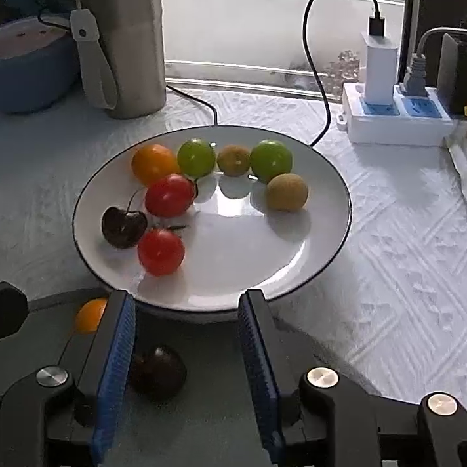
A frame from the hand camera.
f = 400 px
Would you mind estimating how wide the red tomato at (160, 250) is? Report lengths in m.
0.026
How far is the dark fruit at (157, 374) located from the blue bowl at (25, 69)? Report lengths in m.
0.327
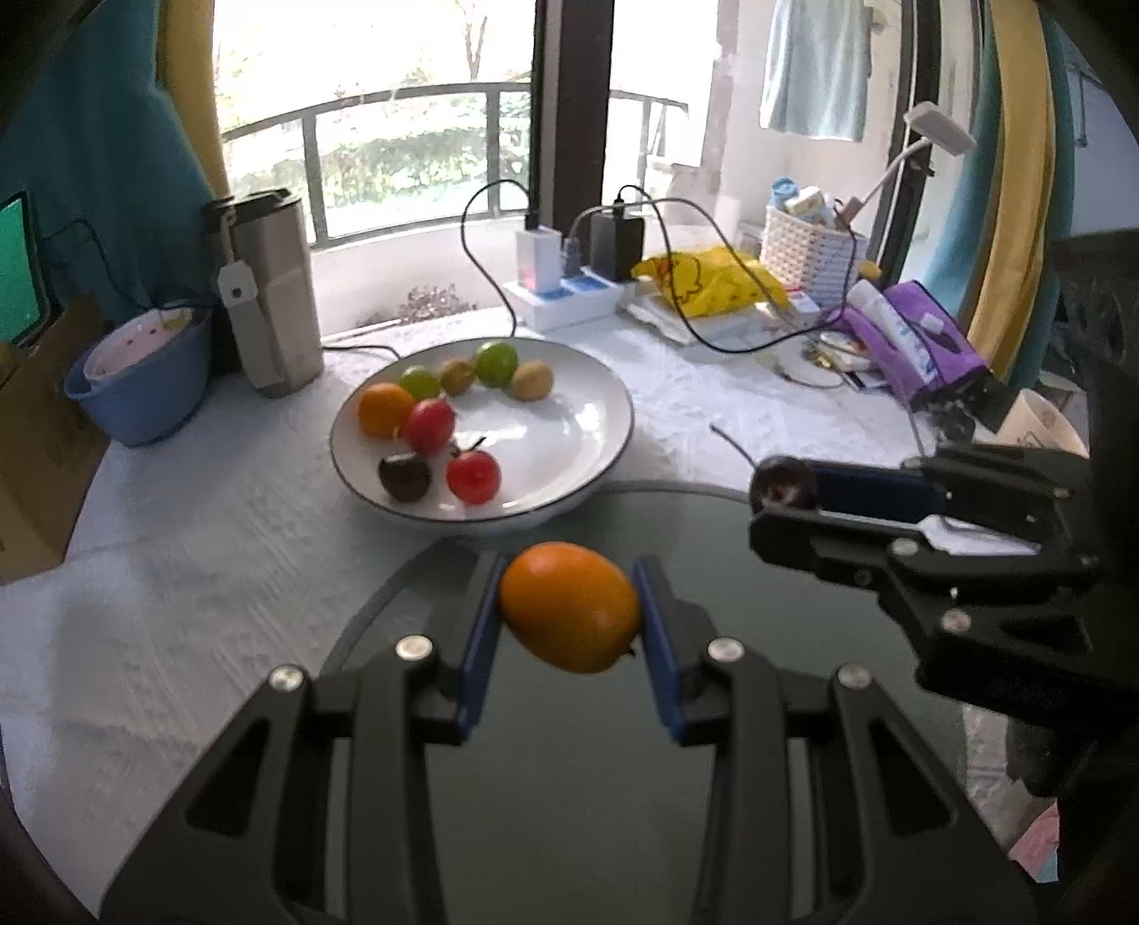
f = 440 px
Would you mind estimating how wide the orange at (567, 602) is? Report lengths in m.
0.035
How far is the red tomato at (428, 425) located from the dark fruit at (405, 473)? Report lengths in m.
0.036
